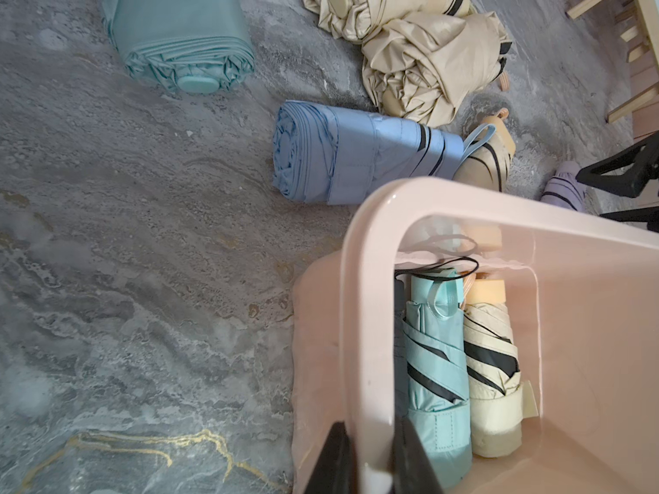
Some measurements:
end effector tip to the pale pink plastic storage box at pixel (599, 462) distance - 242 mm.
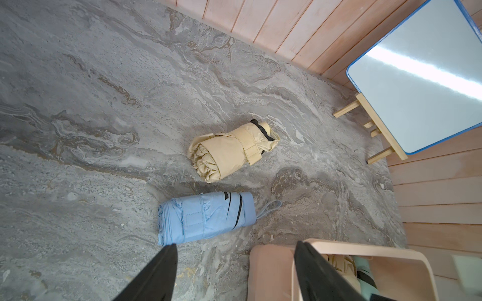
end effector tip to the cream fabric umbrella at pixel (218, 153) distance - 170 mm.
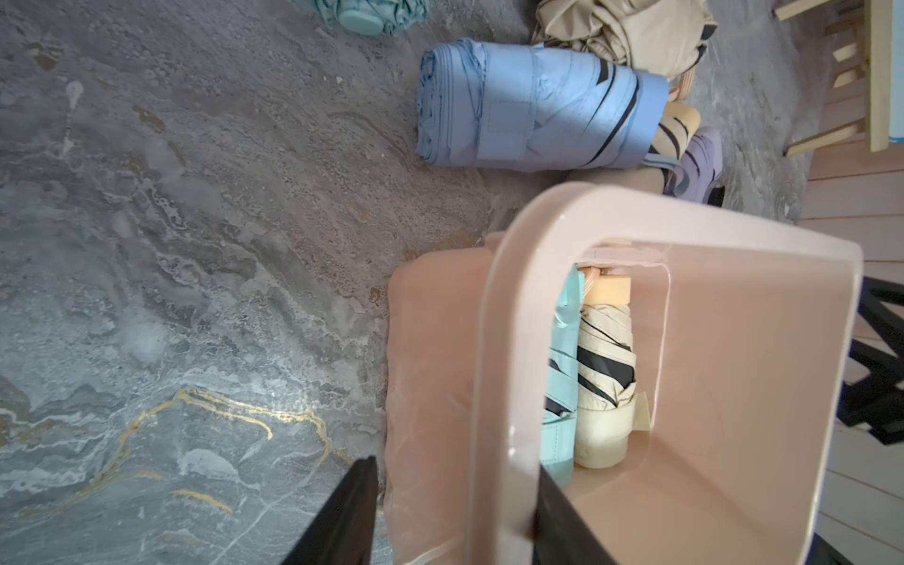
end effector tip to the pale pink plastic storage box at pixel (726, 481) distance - 272 mm.
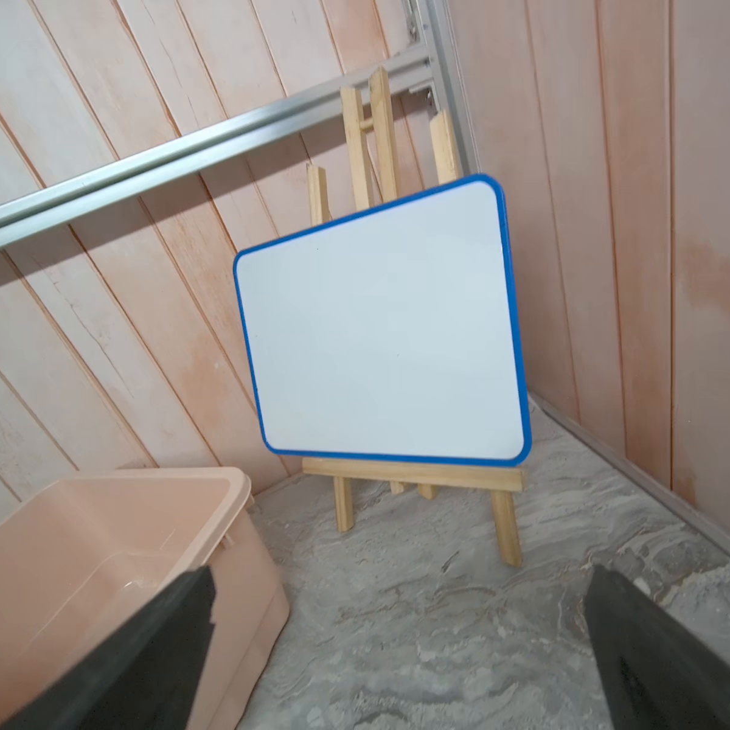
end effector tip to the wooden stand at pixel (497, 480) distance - 233 mm.
